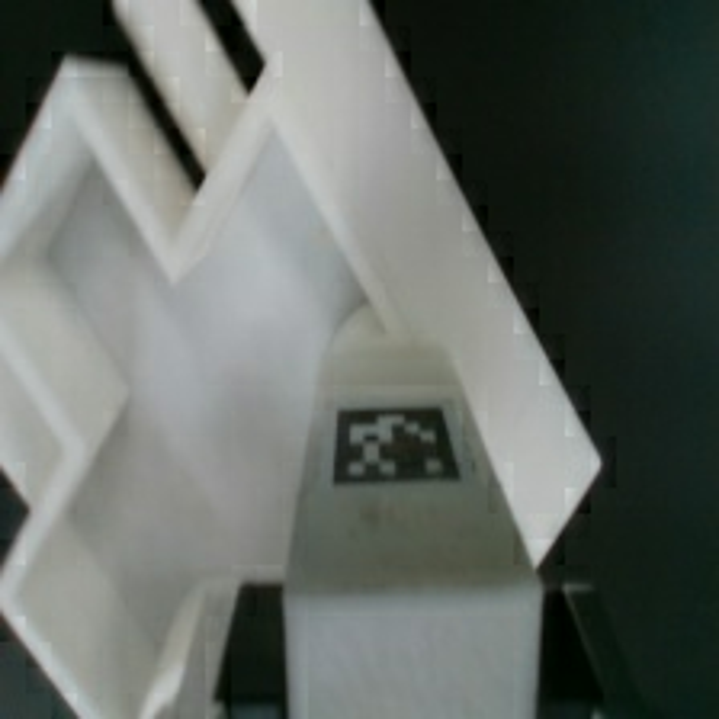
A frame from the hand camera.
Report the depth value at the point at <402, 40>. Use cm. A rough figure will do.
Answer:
14 centimeters
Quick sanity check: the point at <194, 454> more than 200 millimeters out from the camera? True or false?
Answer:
false
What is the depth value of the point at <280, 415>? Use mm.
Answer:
151 millimeters
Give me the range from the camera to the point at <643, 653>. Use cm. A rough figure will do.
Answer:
16 centimeters
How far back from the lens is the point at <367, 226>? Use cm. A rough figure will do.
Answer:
12 centimeters
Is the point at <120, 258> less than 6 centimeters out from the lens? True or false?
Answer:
false
